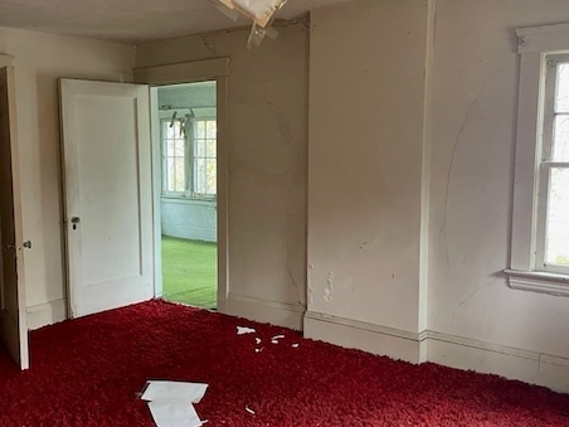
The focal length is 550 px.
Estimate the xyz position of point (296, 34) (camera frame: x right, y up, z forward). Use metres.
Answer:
(0.09, 1.34, 4.12)

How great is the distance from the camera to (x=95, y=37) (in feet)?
15.2

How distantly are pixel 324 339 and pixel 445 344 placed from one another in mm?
867

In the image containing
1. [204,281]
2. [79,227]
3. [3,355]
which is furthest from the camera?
[204,281]

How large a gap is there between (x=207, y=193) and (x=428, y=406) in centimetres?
608

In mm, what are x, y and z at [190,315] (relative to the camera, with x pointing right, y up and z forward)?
(-822, -890, 4775)

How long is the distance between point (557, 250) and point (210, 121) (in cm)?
610

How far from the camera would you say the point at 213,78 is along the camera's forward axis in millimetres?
4600

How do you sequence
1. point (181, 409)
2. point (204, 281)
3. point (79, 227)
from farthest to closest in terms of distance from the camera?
1. point (204, 281)
2. point (79, 227)
3. point (181, 409)

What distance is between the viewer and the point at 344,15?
375cm

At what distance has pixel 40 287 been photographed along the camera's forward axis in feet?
14.7

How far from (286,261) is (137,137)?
185 cm

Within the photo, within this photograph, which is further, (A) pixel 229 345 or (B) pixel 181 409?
(A) pixel 229 345

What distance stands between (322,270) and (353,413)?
1217 mm

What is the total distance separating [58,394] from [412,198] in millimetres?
2502

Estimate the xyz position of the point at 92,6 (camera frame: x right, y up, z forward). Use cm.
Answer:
(-127, 136, 353)

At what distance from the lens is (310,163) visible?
4.03 m

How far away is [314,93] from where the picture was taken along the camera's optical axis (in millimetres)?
3959

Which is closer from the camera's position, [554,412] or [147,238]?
[554,412]

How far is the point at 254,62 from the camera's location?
437 cm

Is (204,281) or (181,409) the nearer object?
(181,409)

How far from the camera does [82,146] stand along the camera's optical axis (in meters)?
4.61

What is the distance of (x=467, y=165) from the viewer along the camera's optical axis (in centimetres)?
348
